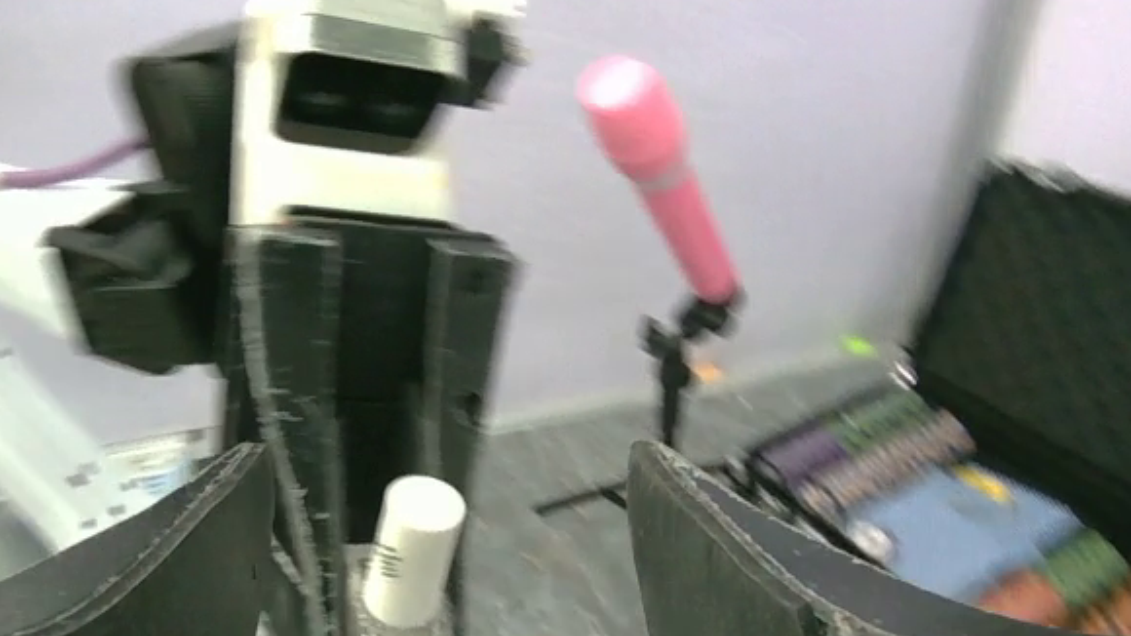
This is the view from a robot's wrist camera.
The true width of the white cap near [420, 521] is 16 millimetres.
The camera's distance to the white cap near [420, 521] comes out to 168 millimetres.
